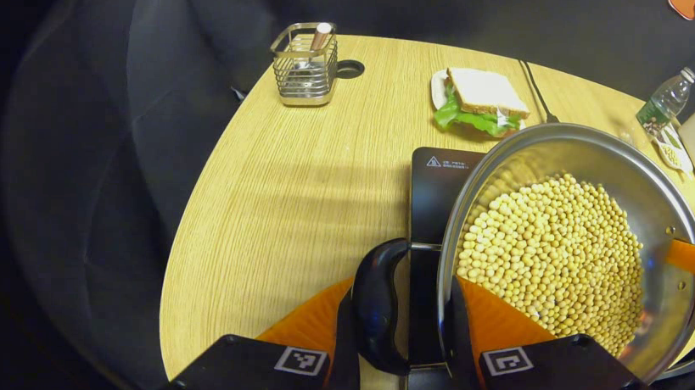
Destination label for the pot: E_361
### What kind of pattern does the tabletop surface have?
Light wood grain

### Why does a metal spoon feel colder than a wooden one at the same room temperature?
Metal conducts heat away from your hand faster than wood does.

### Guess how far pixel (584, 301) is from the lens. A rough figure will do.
126 millimeters

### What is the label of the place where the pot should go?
The pot should go to E_361.

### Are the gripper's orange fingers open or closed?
Open

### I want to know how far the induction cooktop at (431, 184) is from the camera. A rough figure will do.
220 millimeters

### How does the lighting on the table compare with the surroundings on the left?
The table is brightly lit, while the area to the left is very dark.

